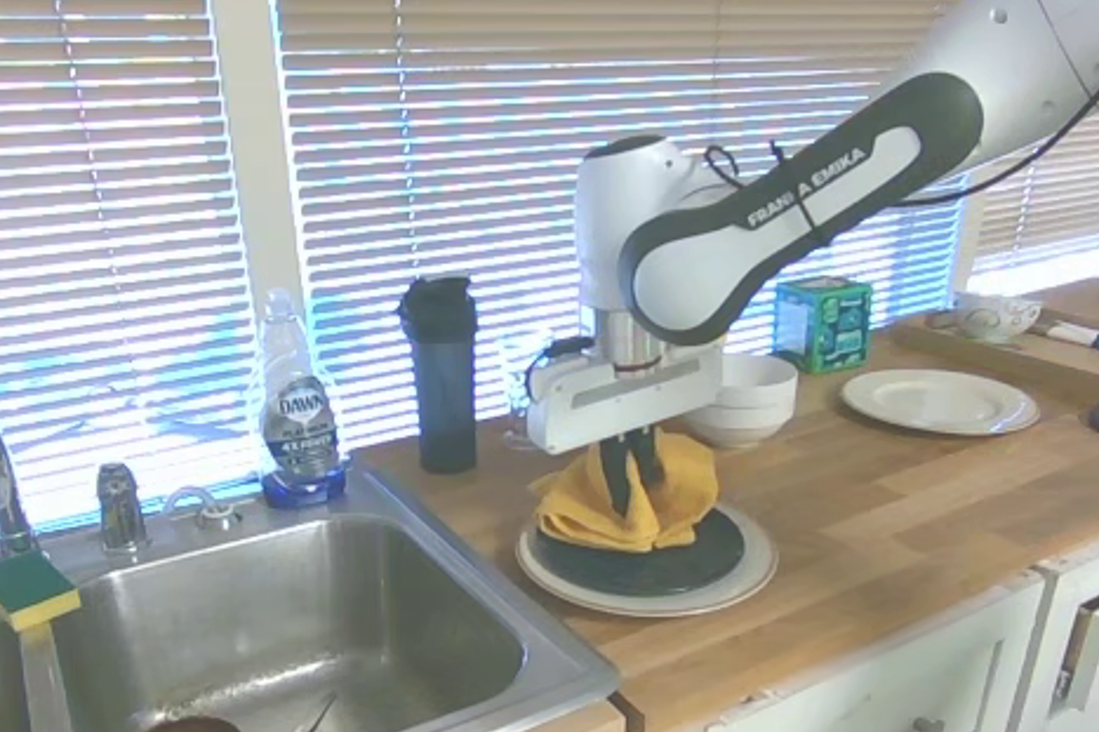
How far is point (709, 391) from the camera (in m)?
0.90
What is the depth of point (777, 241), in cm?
63.1
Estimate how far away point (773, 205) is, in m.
0.62
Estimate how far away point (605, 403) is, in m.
0.84
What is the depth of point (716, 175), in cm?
73.7
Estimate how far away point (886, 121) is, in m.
0.58
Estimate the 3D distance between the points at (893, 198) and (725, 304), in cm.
12.4
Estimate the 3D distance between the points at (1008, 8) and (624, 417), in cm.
41.9
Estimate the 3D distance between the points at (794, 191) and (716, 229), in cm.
5.5
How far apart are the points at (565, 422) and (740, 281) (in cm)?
22.9
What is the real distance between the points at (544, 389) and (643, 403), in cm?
10.8
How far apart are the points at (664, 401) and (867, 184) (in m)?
0.31
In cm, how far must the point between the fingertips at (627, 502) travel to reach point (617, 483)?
2.9
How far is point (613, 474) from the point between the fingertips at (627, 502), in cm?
3.8
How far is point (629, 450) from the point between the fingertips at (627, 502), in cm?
6.6
